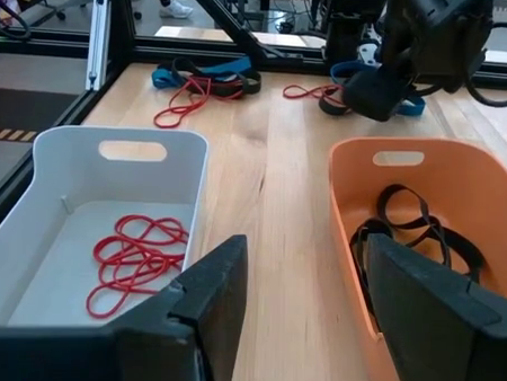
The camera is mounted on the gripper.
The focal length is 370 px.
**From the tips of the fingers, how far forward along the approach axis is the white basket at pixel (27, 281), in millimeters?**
136mm

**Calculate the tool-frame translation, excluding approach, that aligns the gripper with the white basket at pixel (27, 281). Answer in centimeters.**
19.1cm left; 10.3cm down

